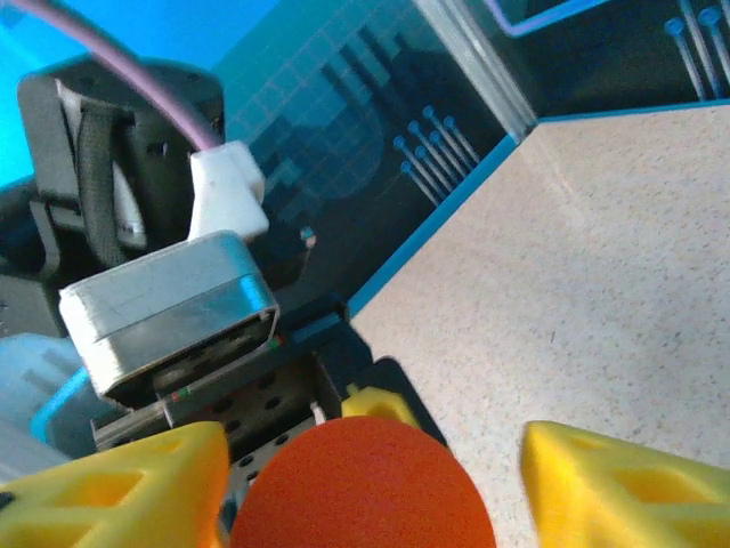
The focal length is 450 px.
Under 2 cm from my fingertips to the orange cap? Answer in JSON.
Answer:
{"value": true}
